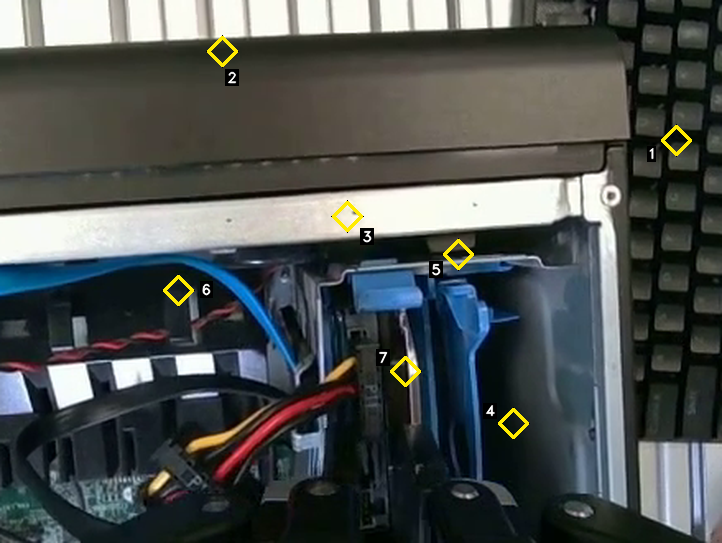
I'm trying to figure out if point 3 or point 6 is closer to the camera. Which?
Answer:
point 3
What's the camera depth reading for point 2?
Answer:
14.3 cm
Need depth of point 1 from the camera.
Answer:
31.5 cm
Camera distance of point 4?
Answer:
22.6 cm
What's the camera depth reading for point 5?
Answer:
16.7 cm
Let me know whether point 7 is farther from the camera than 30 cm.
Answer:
no
